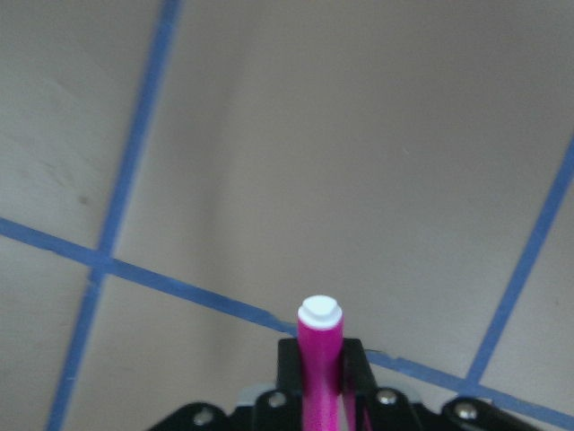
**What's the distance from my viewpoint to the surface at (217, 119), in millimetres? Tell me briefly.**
In camera coordinates, the surface at (217, 119) has a depth of 227 mm.

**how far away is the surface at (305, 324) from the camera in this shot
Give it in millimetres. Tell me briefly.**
The z-distance from the camera to the surface at (305, 324) is 142 mm.

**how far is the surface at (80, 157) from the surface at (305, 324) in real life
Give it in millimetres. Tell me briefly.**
The 3D distance between the surface at (305, 324) and the surface at (80, 157) comes to 165 mm.

